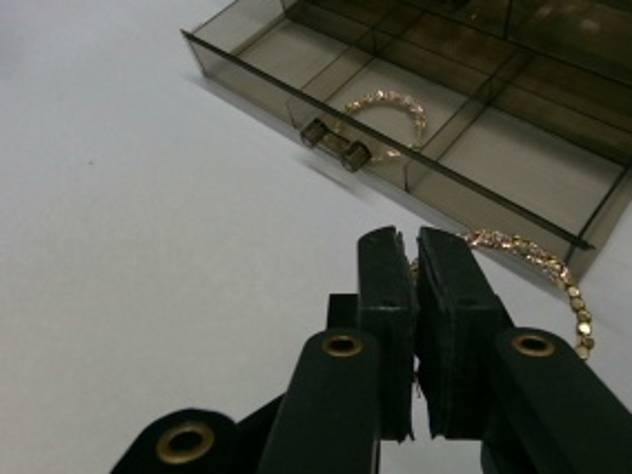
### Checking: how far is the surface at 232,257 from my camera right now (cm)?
21.2 cm

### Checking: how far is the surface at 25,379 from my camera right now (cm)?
19.8 cm

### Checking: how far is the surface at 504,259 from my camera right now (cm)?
18.6 cm

